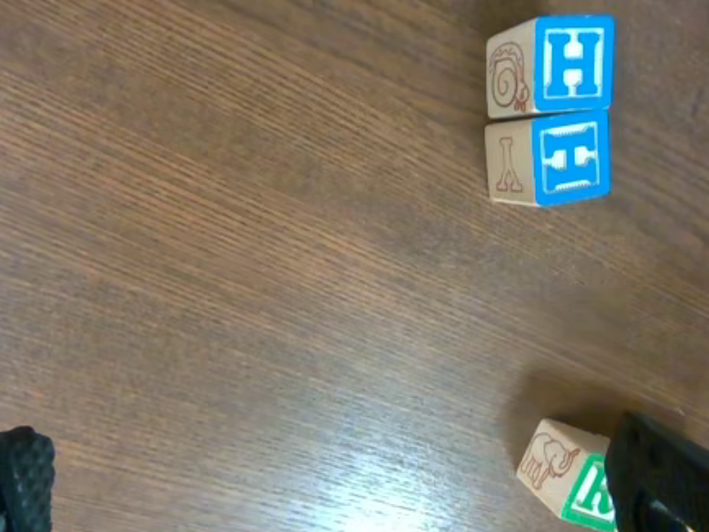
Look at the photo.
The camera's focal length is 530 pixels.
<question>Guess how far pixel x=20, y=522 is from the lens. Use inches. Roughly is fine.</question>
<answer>3 inches</answer>
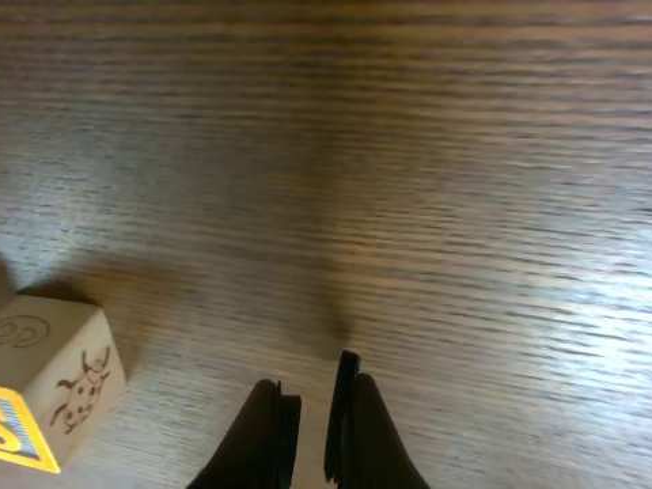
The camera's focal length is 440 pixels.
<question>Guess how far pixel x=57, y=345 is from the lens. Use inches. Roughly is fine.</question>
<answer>4 inches</answer>
